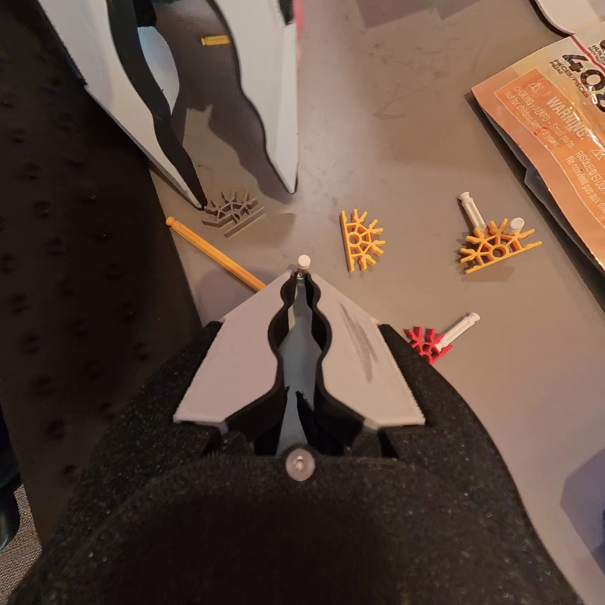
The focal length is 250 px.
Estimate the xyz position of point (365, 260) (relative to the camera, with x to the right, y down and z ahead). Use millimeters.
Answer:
(38, -26, 154)

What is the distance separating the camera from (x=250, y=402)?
67mm

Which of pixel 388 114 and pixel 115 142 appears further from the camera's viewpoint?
pixel 388 114

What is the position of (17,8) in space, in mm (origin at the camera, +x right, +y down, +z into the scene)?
(-158, -163, 140)

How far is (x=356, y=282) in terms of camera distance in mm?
156

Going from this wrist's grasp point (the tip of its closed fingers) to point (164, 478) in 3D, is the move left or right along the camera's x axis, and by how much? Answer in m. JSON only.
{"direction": "left", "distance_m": 0.027}

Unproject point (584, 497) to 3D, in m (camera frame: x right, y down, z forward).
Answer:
(0.165, 0.114, 0.149)

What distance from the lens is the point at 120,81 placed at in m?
0.10

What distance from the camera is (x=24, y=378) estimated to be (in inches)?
4.80

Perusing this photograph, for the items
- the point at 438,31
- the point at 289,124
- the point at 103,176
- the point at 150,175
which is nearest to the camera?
the point at 289,124

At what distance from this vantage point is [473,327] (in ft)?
0.51

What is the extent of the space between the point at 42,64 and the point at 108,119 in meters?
0.04

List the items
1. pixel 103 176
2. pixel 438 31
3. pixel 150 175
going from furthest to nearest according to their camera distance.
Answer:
pixel 438 31 → pixel 150 175 → pixel 103 176

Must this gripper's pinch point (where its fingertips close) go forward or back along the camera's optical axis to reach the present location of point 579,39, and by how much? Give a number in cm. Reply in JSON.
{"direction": "forward", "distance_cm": 2.1}

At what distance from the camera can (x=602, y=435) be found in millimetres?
153

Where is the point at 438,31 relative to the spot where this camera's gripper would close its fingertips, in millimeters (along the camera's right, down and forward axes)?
(95, -174, 25)

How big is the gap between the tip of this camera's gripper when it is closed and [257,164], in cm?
7.9

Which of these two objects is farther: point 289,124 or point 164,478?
point 289,124

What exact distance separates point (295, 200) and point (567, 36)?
0.23 meters

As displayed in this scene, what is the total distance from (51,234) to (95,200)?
27 mm

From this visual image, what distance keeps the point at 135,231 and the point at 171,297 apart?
0.04 meters

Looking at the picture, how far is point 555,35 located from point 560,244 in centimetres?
15.5

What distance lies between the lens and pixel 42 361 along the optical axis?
0.12 metres

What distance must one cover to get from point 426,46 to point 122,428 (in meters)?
0.27

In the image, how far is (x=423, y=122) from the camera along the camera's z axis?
6.69 inches

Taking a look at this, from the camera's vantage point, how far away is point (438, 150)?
0.17 metres
